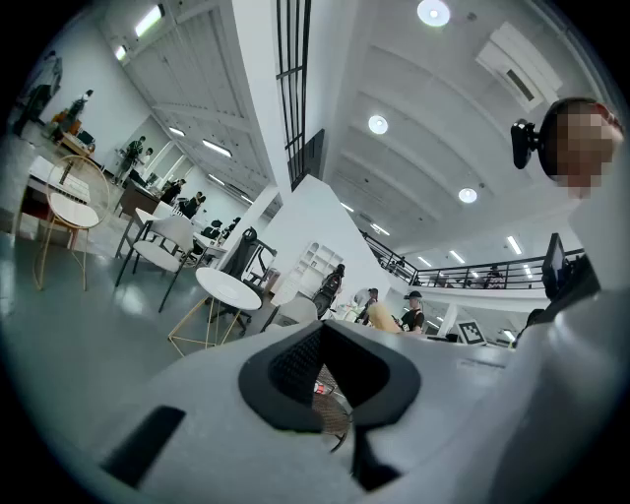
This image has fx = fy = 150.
Input: Camera distance of the spot at pixel (277, 165)?
1: 2.81 m 2: 1.37 m
Output: 1
Input: How much farther from the viewer is the spot at pixel (280, 278) than the spot at pixel (201, 251)?
1: 3.81 m 2: 0.99 m 3: 1.95 m 4: 7.45 m
Output: 2
Input: What's the range from the camera to the spot at pixel (346, 119)?
1: 12.25 m 2: 4.12 m 3: 7.10 m 4: 21.11 m
Output: 2
Input: How far into the scene is the spot at pixel (377, 195), counting from the camera?
1: 3.89 m 2: 7.04 m
Output: 2
Input: Kindly provide the distance between the spot at pixel (377, 195) and the spot at pixel (378, 214).
1: 1.45 m 2: 2.98 m 3: 6.14 m
Output: 1
Input: From the camera, how far is the spot at pixel (327, 239)?
1: 4.24 m 2: 2.01 m 3: 0.96 m 4: 0.45 m
Output: 1
